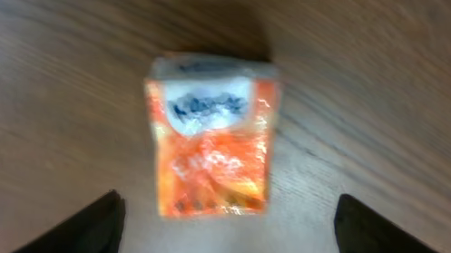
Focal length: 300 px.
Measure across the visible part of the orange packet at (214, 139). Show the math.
True span ~ 7.7 cm
Edge pixels: (211, 55), (218, 213)
Span in the image = sqrt((218 - 211)**2 + (213 - 55)**2) = 158 px
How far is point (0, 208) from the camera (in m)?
0.177
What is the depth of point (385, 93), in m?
0.147
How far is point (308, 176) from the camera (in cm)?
17.1
